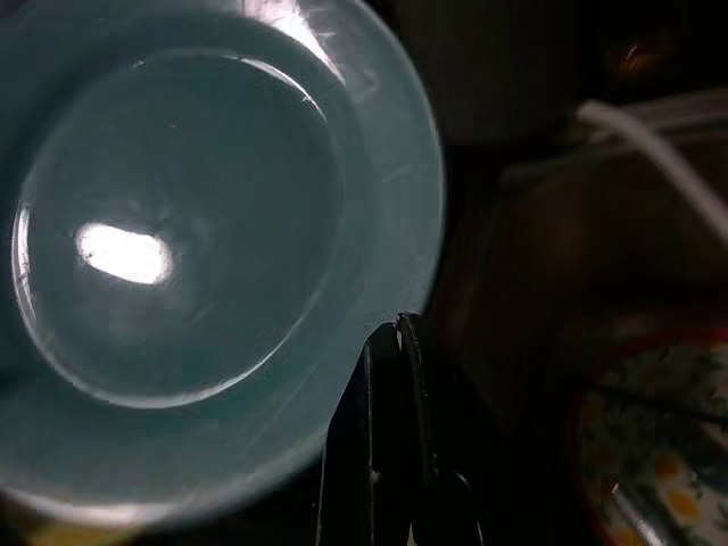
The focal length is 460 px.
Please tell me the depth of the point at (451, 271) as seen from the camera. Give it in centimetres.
approximately 28.5 cm

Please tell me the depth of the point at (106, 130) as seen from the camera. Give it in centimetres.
approximately 18.3 cm

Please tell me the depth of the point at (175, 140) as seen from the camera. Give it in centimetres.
approximately 17.4 cm

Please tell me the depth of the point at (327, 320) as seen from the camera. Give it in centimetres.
approximately 14.2 cm

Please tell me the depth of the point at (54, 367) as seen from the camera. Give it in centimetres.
approximately 15.7 cm

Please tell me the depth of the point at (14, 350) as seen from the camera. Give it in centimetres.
approximately 15.7 cm

